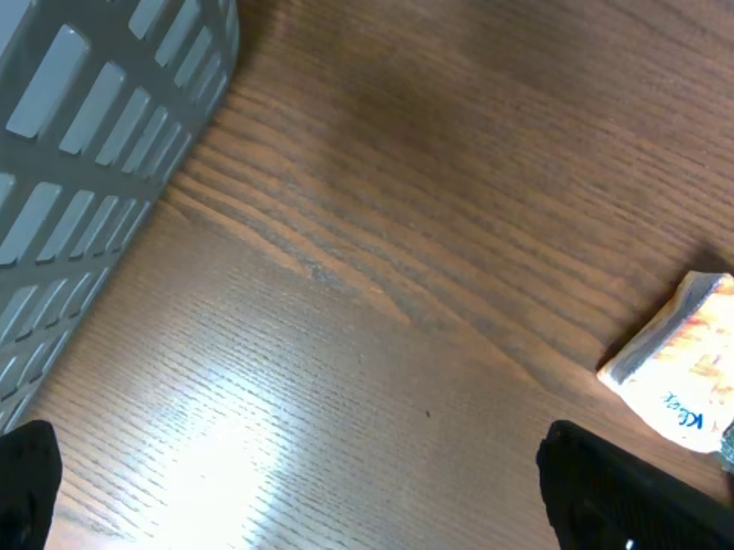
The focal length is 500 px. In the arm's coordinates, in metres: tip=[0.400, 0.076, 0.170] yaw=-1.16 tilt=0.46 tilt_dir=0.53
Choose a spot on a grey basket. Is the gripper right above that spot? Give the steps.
Grey basket: at (6, 115)
Spot straight below the gripper: (311, 337)
Error right in the image: about -0.061 m
Error up in the image: about 0.066 m
Image right, in the arm's axes = (cos(yaw), sin(yaw)) = (cos(-1.16), sin(-1.16)) = (0.399, -0.917)
Image up, in the arm's axes = (-sin(yaw), cos(yaw)) = (0.917, 0.399)
Move = error right * image right + error up * image up = -0.061 * (0.399, -0.917) + 0.066 * (0.917, 0.399) = (0.036, 0.082) m
New position = tip + move = (0.400, 0.076) + (0.036, 0.082) = (0.436, 0.158) m
Length of the move = sqrt(0.036^2 + 0.082^2) = 0.090 m
Lined up (within 0.02 m)? 0.090 >= 0.02, so no
